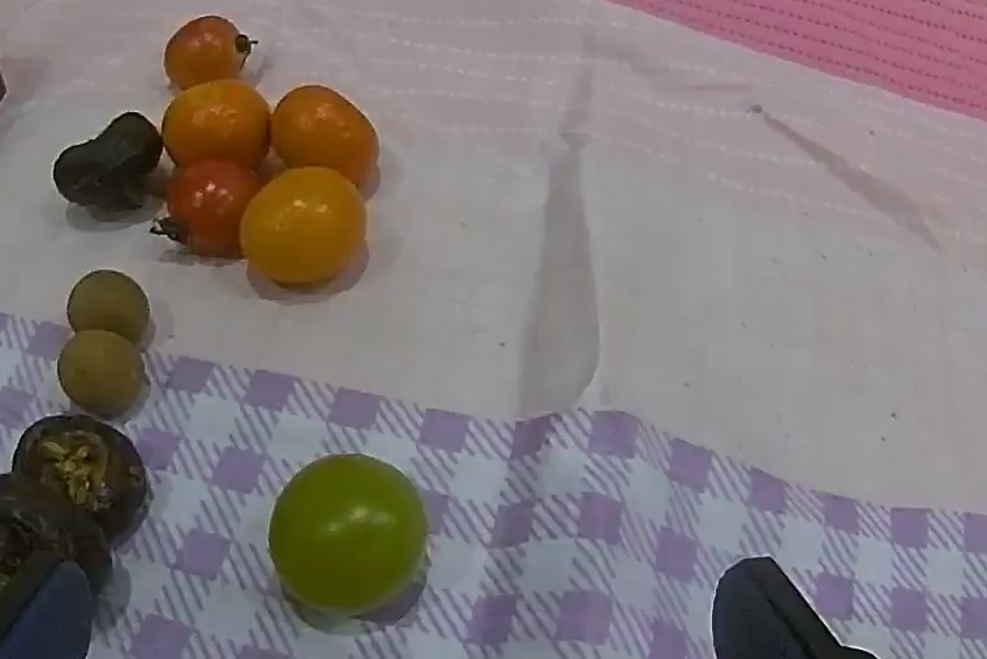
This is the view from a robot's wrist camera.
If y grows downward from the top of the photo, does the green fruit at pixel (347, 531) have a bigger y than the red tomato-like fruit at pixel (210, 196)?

yes

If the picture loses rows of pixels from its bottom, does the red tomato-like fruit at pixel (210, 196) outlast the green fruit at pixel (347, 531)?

yes

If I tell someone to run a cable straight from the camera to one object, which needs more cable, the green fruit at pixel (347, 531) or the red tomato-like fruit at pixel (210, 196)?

the red tomato-like fruit

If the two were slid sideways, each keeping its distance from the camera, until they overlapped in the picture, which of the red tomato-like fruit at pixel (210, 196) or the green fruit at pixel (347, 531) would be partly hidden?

the red tomato-like fruit

